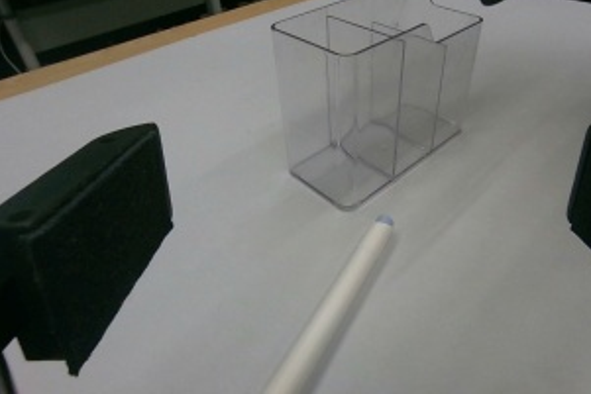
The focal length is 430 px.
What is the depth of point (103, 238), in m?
0.068
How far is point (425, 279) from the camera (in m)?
0.222
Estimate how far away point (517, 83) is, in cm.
39.1
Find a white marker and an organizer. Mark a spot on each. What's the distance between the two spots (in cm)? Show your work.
White marker: pixel (293, 377), depth ≈ 17.3 cm
Organizer: pixel (376, 53), depth ≈ 21.0 cm
Gap across the image ≈ 14.6 cm
Depth gap = 21.0 − 17.3 = 3.7 cm
Distance = √(gap across the image² + depth gap²) = √(14.6² + 3.7²) = 15.1 cm
